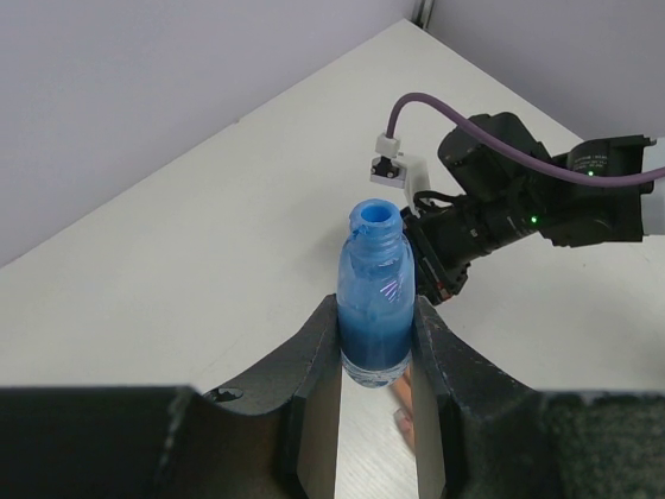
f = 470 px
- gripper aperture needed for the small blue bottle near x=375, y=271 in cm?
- 1.9 cm.
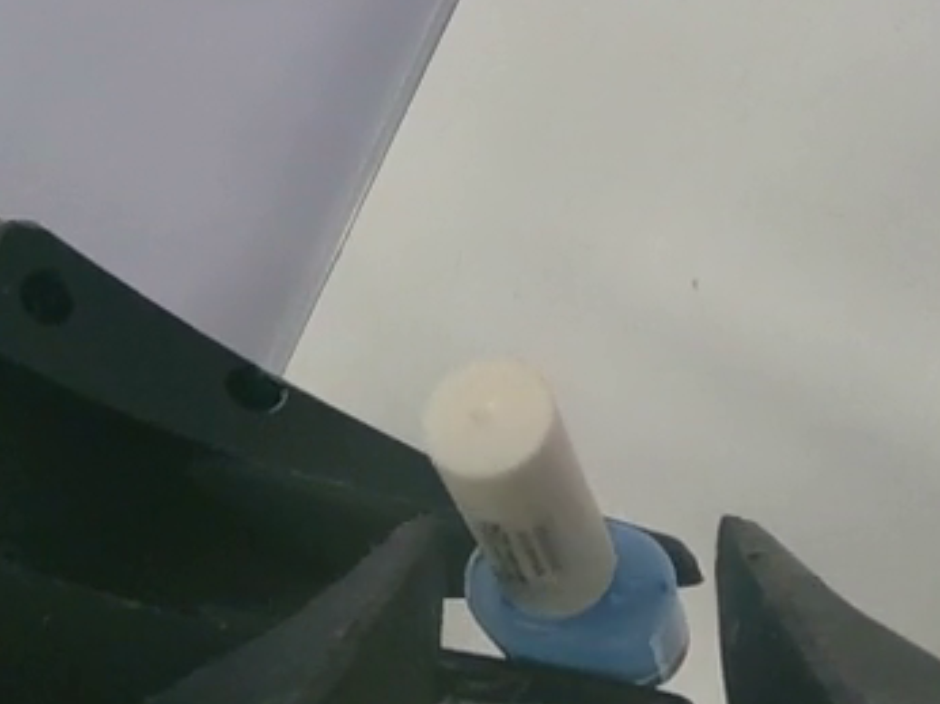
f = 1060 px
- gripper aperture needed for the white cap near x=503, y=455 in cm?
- 1.5 cm.
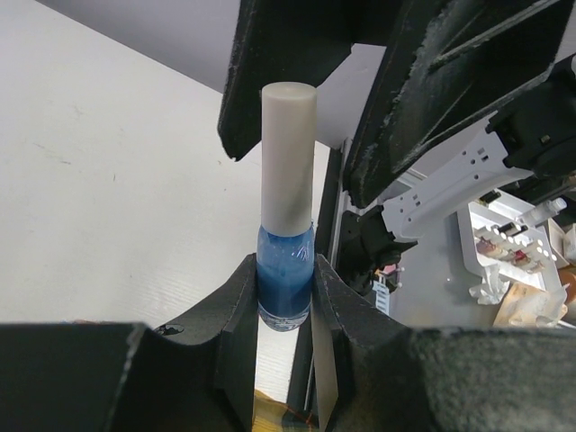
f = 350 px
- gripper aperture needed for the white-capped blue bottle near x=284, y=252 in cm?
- 1.5 cm.
